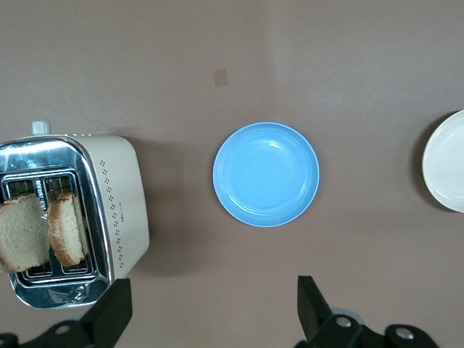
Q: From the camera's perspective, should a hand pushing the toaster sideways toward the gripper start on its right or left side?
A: Left
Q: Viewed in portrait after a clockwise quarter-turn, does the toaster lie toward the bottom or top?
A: Top
